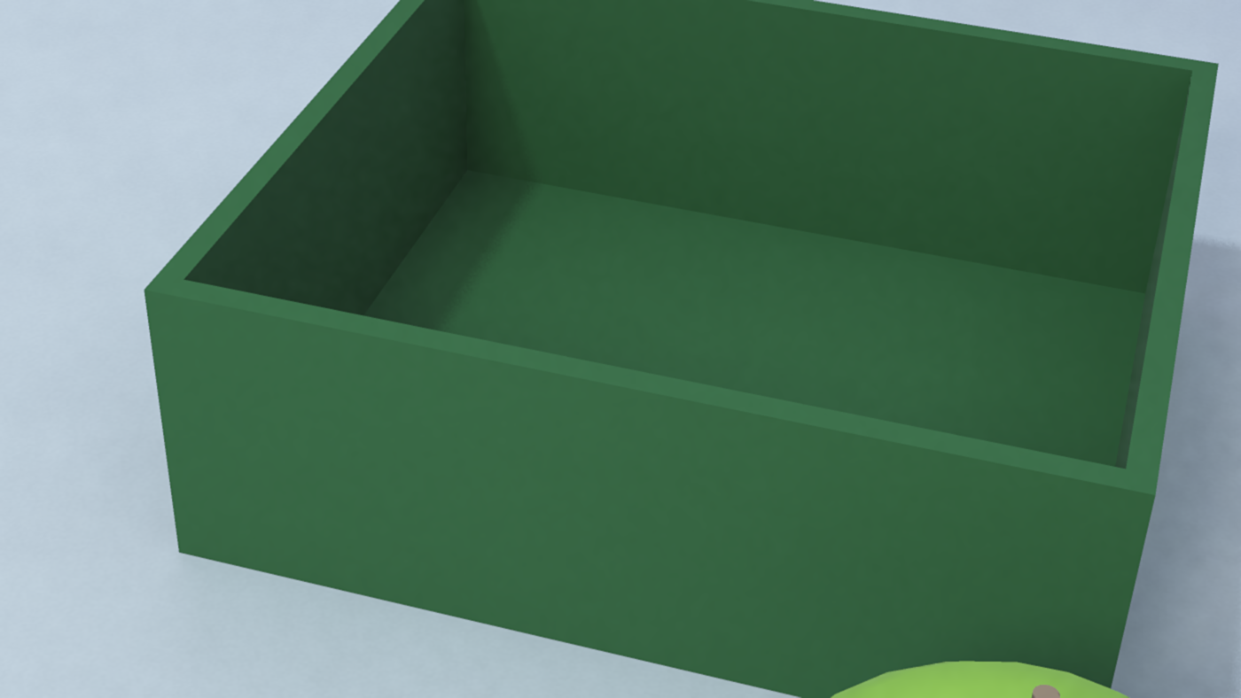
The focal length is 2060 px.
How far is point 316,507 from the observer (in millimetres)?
288

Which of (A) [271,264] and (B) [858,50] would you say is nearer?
(A) [271,264]

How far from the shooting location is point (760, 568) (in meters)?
0.270

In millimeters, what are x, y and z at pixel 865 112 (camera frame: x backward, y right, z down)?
(-353, 42, -41)

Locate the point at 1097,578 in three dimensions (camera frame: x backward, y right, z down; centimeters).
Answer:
(-25.4, 5.9, 2.8)

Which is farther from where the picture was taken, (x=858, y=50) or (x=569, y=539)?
(x=858, y=50)

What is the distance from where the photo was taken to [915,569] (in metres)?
0.262

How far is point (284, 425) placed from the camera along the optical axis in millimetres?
281

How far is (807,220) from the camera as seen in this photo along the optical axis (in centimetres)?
36.9

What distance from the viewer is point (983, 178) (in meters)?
0.354

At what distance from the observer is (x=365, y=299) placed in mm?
345

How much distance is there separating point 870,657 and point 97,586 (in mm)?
110

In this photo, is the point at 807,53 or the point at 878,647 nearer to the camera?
the point at 878,647

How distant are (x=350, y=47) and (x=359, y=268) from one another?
0.103 m

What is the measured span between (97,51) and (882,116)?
0.558ft

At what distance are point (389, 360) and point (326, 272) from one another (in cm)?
6.1

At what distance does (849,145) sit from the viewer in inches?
14.09
